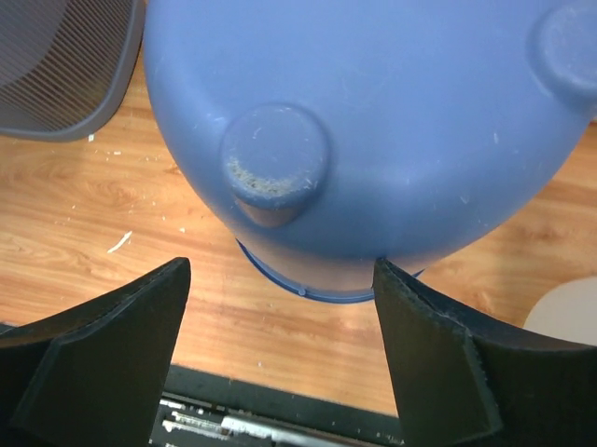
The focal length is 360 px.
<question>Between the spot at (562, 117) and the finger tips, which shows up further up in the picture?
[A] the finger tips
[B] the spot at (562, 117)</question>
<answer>B</answer>
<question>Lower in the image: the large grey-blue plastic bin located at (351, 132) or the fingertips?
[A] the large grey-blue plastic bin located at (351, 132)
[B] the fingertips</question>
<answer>B</answer>
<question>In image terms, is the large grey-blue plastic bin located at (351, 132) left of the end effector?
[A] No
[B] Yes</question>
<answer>A</answer>
